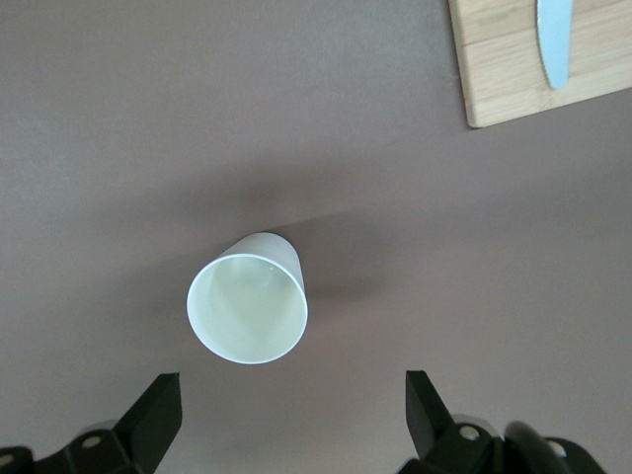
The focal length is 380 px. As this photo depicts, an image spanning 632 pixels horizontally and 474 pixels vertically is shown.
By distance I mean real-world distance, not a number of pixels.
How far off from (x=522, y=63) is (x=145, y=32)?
0.257 m

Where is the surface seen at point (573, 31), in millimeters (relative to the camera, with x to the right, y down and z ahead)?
(166, -135, 247)

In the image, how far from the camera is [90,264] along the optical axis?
12.29 inches

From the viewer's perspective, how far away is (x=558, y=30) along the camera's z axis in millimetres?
246

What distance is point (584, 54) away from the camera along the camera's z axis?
251mm

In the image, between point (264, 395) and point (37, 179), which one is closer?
point (37, 179)

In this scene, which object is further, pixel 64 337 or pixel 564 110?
pixel 64 337

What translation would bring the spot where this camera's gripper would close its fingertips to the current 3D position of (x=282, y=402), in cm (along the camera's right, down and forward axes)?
(-2.2, 9.2, 18.9)

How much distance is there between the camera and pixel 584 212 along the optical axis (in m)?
0.296

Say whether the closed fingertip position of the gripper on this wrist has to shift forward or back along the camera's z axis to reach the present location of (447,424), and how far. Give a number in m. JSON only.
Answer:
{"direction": "back", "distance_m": 0.052}

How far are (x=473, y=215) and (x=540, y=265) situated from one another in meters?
0.073

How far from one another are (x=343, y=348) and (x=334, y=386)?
4.1cm

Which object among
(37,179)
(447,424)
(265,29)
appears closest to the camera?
(447,424)

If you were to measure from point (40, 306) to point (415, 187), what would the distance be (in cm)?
32.8

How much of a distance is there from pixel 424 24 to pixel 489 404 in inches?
12.82

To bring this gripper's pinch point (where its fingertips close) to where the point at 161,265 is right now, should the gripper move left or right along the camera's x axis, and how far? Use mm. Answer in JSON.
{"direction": "left", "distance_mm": 118}

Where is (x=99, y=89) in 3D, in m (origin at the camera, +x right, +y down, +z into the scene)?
(-0.157, -0.107, 0.272)

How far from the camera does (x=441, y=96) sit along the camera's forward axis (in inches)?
10.69

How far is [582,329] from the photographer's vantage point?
327mm

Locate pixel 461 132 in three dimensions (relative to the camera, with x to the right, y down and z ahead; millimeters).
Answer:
(105, -78, 279)

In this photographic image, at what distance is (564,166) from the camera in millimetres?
286

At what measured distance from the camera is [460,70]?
0.858 ft

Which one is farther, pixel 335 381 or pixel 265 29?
pixel 335 381

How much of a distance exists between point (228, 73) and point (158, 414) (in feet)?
0.737

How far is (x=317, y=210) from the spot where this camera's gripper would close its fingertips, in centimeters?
15.7

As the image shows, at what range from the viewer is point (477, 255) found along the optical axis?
1.009ft

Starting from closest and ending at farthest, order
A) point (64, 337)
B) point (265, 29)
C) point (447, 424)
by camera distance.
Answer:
1. point (447, 424)
2. point (265, 29)
3. point (64, 337)
